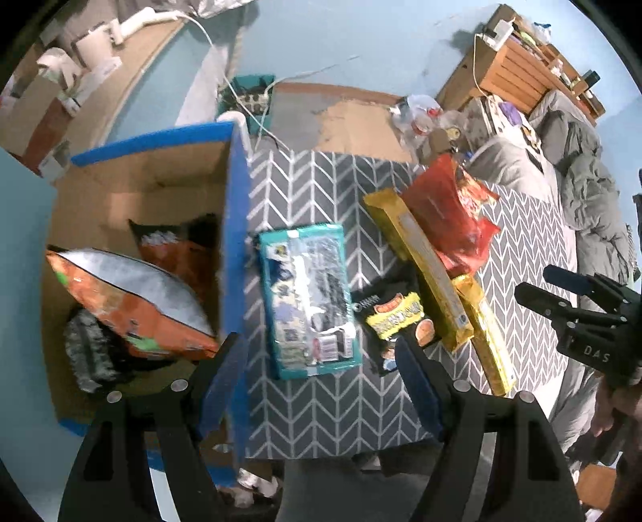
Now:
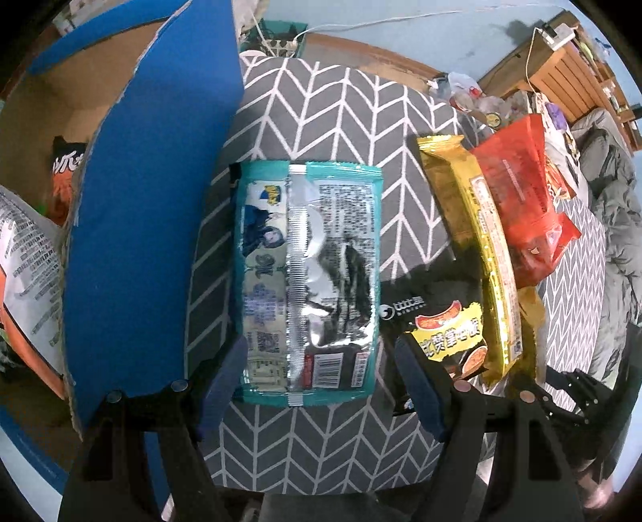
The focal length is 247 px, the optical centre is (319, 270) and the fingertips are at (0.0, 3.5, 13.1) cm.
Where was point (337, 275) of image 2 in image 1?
[324, 290]
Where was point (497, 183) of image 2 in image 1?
[425, 211]
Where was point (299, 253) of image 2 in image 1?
[301, 281]
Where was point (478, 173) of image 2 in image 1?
[405, 210]
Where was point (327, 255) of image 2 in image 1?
[317, 280]
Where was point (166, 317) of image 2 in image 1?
[231, 325]
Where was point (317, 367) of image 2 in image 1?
[322, 346]
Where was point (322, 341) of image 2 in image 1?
[323, 329]
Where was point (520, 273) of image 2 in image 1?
[458, 267]
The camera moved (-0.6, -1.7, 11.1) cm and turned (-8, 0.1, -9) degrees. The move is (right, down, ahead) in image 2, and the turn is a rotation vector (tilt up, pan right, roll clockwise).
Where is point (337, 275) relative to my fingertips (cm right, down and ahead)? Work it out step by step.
Same point in image 1: (324, 290)
Lens distortion: small
Without the rotation = (324, 290) rotated by (8, -0.1, 9) degrees = (323, 256)
Disparity in y = 256 - 275 = -19 px
Pixels from centre = 256 - 270 = -14 px
Depth = (focal length * move down - pixels from centre * move ahead) / disparity = (247 * (-1.7) - (-14) * 11.1) / (-19) = (-419.9 - (-155.4)) / (-19) = -264.5 / (-19) = 13.9 cm
Right of the camera = (x - centre x) * depth / focal length = (337 - 319) * 13.9 / 247 = 1.0 cm
Down from the camera = (y - centre y) * depth / focal length = (275 - 270) * 13.9 / 247 = 0.3 cm
From the fingertips = (right, down, depth) - fingertips = (1.0, 0.3, 13.9) - (0.0, 3.5, 13.1) = (1.0, -3.2, 0.8) cm
Between the fingers? no
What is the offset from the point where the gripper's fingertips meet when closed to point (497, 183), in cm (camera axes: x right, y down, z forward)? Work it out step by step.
Same point in image 1: (425, 211)
Lens distortion: too large to triangulate
Estimated depth ≈ 15.2 cm
Right of the camera ≈ 14.5 cm
Down from the camera ≈ -7.1 cm
From the fingertips = (right, down, depth) - fingertips = (14.5, -7.1, 15.2) - (0.0, 3.5, 13.1) = (14.5, -10.6, 2.1) cm
Between the fingers? no
